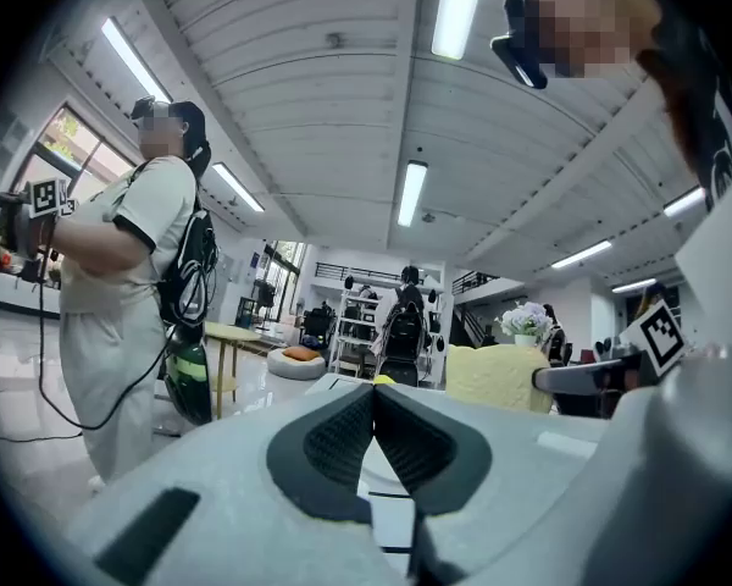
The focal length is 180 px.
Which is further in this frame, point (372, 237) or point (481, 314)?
point (481, 314)

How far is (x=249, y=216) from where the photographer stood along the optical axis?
377.0 centimetres

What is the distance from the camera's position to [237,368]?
2409 millimetres

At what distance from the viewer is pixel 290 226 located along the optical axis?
4.052 m

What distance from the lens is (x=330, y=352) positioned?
3.428 metres

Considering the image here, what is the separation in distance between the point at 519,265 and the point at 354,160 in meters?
4.275

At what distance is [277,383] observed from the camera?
228.1 centimetres

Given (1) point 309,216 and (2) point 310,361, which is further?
(1) point 309,216

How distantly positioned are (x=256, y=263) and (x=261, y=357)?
8.697 feet

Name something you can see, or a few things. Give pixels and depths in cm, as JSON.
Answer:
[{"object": "bread", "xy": [500, 377], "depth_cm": 18.3}]

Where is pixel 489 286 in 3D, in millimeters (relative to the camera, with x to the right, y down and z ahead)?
(3616, -201, 4750)

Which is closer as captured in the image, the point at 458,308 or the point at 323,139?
the point at 323,139

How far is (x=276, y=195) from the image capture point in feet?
9.110

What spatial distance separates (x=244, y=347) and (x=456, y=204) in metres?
4.784

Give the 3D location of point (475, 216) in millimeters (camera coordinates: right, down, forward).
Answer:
(1751, -1238, 2570)

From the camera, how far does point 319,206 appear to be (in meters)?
3.146

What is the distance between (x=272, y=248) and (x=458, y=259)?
4720 mm

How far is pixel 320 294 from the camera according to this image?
5.222 m
